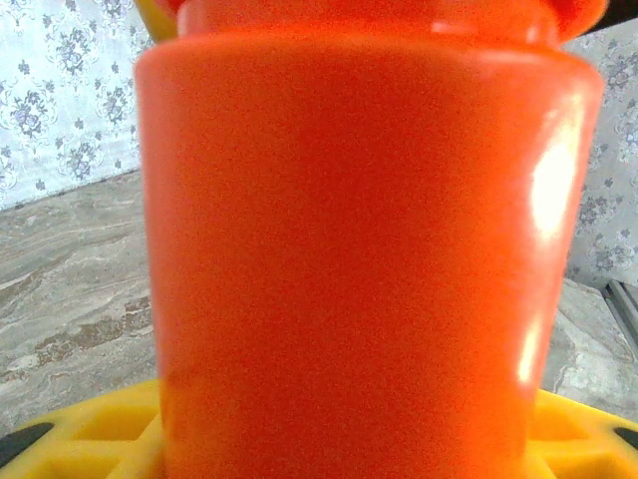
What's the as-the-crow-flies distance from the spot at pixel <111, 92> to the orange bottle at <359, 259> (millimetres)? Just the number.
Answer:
576
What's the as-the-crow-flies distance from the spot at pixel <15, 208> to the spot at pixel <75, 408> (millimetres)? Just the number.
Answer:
477
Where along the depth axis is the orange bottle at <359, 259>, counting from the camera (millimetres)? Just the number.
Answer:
43
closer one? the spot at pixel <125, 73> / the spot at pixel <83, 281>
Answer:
spot at pixel <83, 281>
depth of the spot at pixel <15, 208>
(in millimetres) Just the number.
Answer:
431
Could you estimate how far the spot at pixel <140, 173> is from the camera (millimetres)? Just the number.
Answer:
583
